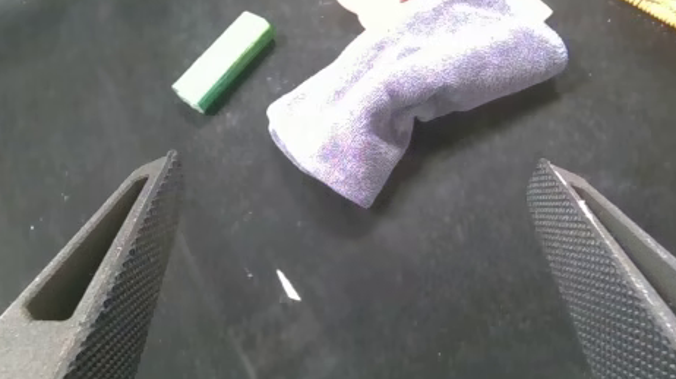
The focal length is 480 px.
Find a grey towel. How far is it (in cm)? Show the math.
Pixel: (467, 50)
Endpoints: (300, 166), (522, 9)
Size in pixels = √((522 - 300)² + (166 - 9)²) = 272 px
True size ≈ 16.3 cm
Depth = focal length · true size / size in pixels = 480 · 16.3 / 272 = 28.8 cm
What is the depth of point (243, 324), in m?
0.27
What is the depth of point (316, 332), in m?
0.26
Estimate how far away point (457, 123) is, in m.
0.29
